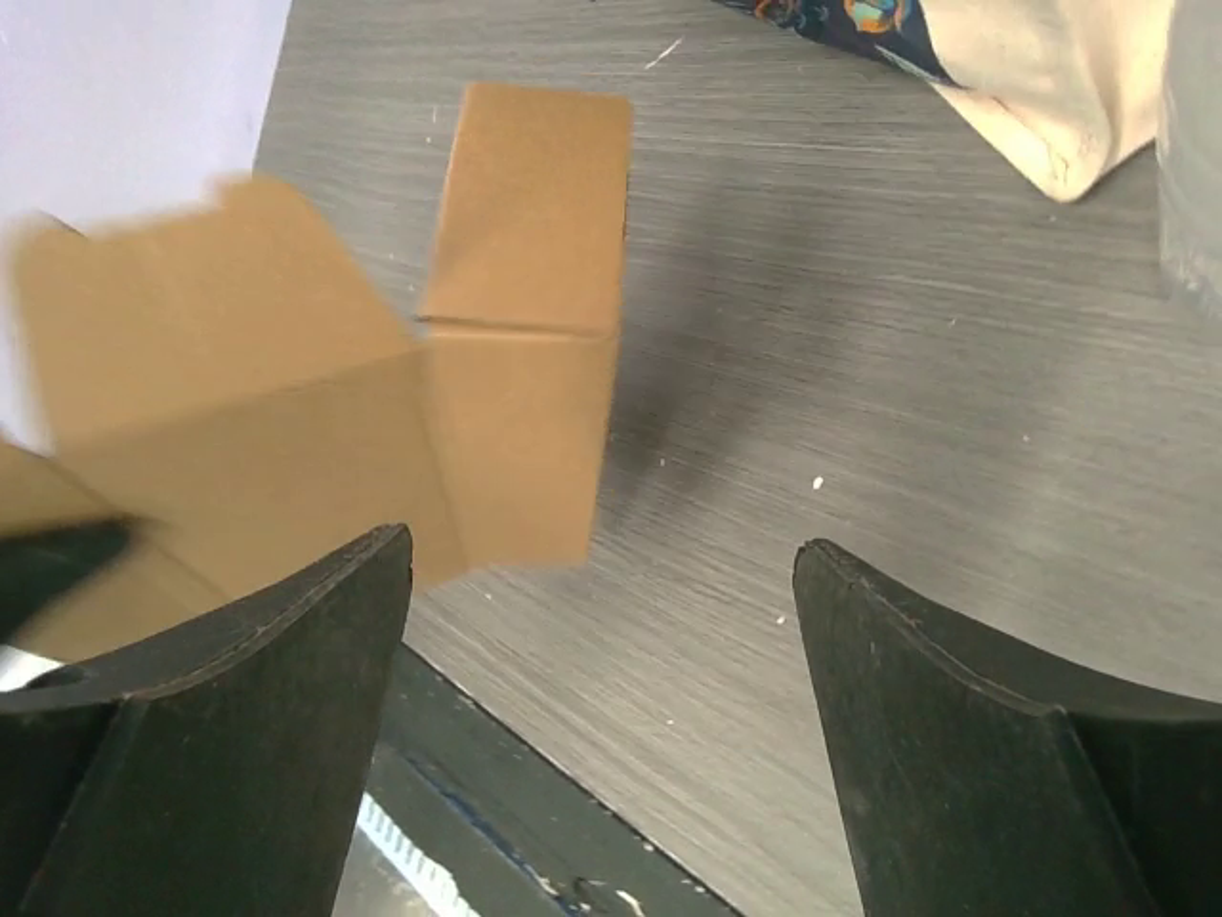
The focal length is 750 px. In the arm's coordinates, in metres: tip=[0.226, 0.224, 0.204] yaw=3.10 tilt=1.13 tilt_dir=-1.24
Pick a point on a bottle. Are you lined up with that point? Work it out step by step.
Bottle: pixel (1186, 190)
Where the gripper would land if lowered vertically: (899, 553)
Error right in the picture ≈ 0.101 m
Error up in the picture ≈ 0.107 m
Picture right, in the arm's axes = (cos(yaw), sin(yaw)) = (cos(3.10), sin(3.10)) = (-0.999, 0.042)
Picture up, in the arm's axes = (-sin(yaw), cos(yaw)) = (-0.042, -0.999)
Move = error right · picture right + error up · picture up = 0.101 · (-0.999, 0.042) + 0.107 · (-0.042, -0.999) = (-0.105, -0.103) m
Goal = tip + move = (0.226, 0.224) + (-0.105, -0.103) = (0.121, 0.121) m
Distance to move = √((-0.105)² + (-0.103)²) = 0.147 m
Lined up (within 0.02 m)? 0.147 ≥ 0.02, so no
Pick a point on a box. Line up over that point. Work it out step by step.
Box: pixel (239, 400)
Where the gripper would land if lowered vertically: (899, 553)
Error right in the picture ≈ -0.084 m
Error up in the picture ≈ 0.035 m
Picture right, in the arm's axes = (cos(yaw), sin(yaw)) = (cos(3.10), sin(3.10)) = (-0.999, 0.042)
Picture up, in the arm's axes = (-sin(yaw), cos(yaw)) = (-0.042, -0.999)
Move = error right · picture right + error up · picture up = -0.084 · (-0.999, 0.042) + 0.035 · (-0.042, -0.999) = (0.082, -0.038) m
Goal = tip + move = (0.226, 0.224) + (0.082, -0.038) = (0.308, 0.186) m
Distance to move = √(0.082² + (-0.038)²) = 0.090 m
Already lined up (within 0.02 m)? 0.090 ≥ 0.02, so no
